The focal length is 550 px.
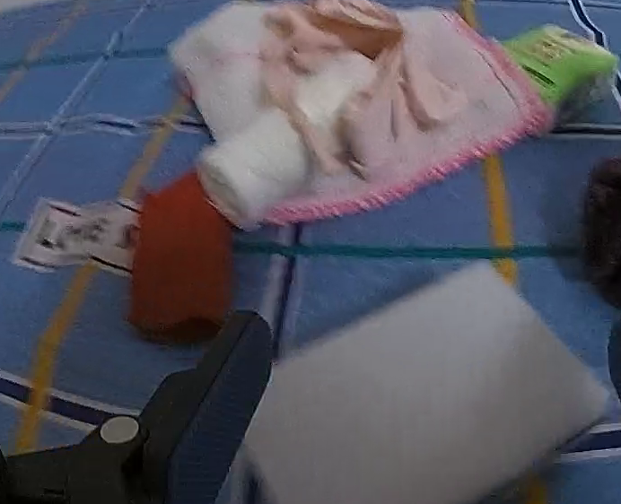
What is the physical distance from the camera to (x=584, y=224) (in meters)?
0.182

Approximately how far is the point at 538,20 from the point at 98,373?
0.324 m

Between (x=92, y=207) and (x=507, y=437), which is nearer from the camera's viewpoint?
(x=507, y=437)

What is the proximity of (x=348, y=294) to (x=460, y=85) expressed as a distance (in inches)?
4.13

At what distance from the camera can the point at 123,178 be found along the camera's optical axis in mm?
257

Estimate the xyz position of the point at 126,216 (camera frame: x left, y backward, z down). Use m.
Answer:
(0.082, -0.237, -0.013)

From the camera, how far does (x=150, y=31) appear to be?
14.21 inches

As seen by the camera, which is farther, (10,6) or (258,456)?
(10,6)

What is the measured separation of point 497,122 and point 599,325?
0.098 meters

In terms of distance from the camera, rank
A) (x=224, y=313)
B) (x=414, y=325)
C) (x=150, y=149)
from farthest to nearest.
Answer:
(x=150, y=149) → (x=224, y=313) → (x=414, y=325)

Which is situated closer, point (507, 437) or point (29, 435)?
point (507, 437)

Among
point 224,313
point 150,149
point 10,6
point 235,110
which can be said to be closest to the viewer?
point 224,313

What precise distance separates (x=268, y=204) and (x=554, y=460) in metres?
0.128

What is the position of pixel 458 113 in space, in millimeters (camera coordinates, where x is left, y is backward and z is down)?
(-61, -221, -58)

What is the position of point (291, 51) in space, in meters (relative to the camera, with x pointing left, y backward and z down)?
(0.010, -0.218, -0.081)

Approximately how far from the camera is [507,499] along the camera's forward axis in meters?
0.142

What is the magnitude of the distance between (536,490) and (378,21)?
7.17 inches

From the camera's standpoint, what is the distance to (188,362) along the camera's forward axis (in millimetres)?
186

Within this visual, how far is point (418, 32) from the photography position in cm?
25.2

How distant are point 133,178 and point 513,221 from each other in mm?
173

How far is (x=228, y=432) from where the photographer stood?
9.4 centimetres

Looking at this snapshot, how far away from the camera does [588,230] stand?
0.179 meters

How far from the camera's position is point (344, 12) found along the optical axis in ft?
0.709
